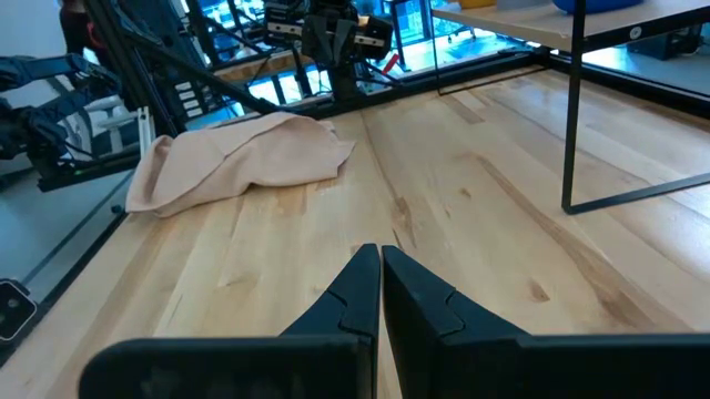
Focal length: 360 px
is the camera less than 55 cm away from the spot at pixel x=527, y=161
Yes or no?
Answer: Yes.
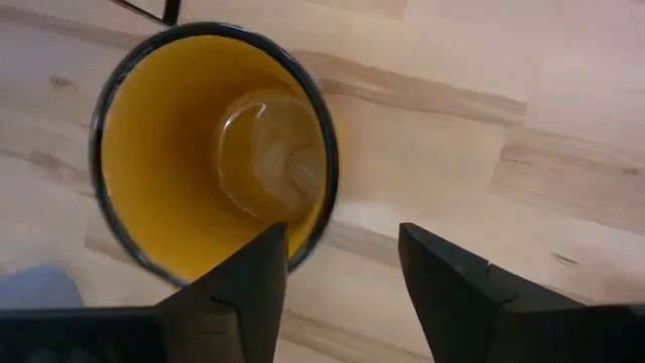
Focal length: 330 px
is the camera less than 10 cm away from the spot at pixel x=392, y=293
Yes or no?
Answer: No.
